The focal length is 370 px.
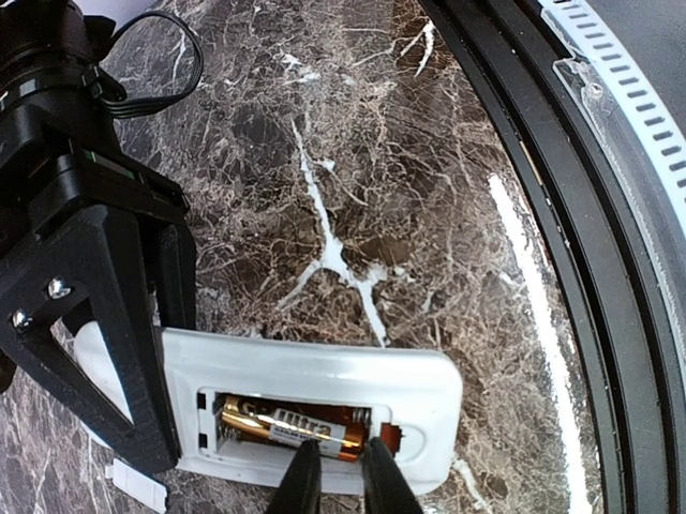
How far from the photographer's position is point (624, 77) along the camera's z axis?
0.168 meters

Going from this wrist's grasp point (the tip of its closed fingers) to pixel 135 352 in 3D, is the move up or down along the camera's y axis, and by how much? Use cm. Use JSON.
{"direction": "up", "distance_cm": 2.8}

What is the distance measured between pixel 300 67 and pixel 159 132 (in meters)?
0.133

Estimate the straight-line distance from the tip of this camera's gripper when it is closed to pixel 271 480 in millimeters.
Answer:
26

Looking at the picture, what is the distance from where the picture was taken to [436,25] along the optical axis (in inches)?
8.72

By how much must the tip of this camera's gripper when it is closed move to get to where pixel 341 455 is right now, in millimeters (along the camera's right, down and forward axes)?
(0, 3, 4)

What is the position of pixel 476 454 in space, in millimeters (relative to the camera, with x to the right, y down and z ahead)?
(71, 98, 156)

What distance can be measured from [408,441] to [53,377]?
4.30 inches

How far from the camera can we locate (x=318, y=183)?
0.712 feet

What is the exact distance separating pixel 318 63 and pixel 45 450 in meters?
0.423

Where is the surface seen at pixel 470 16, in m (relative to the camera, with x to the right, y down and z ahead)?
(0.099, -0.176, 0.215)

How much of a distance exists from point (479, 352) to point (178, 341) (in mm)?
138

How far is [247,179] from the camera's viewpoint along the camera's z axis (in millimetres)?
235

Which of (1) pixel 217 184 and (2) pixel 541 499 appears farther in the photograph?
(1) pixel 217 184

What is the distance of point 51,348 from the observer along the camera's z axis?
0.300 feet

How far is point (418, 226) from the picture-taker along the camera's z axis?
0.192 meters

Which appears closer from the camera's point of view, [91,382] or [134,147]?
[91,382]

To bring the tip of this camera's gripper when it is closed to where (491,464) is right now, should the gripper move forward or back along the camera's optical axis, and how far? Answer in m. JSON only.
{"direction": "forward", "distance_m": 0.060}

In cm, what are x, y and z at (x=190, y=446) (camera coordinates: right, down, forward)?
(-4.4, 5.7, 9.7)

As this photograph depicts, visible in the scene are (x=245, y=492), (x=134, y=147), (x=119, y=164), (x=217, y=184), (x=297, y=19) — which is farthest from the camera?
(x=134, y=147)

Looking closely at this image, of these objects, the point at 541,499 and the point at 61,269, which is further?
the point at 541,499

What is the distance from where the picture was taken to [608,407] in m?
0.140

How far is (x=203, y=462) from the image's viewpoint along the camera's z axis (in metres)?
0.097

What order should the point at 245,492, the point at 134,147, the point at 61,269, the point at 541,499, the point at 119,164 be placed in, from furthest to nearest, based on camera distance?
the point at 134,147
the point at 245,492
the point at 541,499
the point at 119,164
the point at 61,269

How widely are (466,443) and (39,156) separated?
20.4 cm

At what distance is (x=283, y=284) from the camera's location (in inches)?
8.21

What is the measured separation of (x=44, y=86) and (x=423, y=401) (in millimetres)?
161
